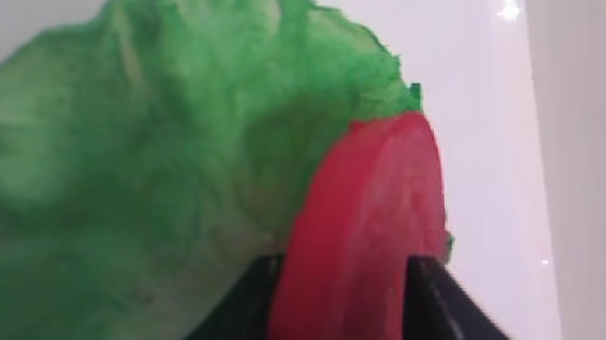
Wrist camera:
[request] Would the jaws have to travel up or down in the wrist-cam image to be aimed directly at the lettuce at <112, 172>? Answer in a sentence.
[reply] The answer is up.
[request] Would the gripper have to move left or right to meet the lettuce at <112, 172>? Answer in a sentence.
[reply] I'd say left.
